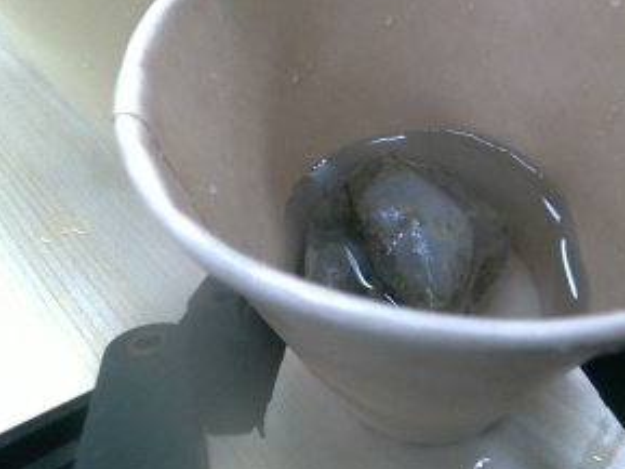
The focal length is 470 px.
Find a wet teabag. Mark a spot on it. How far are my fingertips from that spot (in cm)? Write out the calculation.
Where the fingertips would meet: pixel (417, 249), depth ≈ 11.2 cm
Wet teabag: pixel (401, 253), depth ≈ 8.9 cm
Ahead = object depth − fingertip depth = 8.9 − 11.2 = -2.3 cm
Right of the fingertips ≈ -0.5 cm
Down from the fingertips ≈ -0.1 cm
Total distance = √(ahead² + right² + down²) = √((-2.3)² + (-0.5)² + (-0.1)²) = 2.4 cm
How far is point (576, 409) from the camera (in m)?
0.105
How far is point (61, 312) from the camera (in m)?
0.130
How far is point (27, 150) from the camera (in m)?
0.175
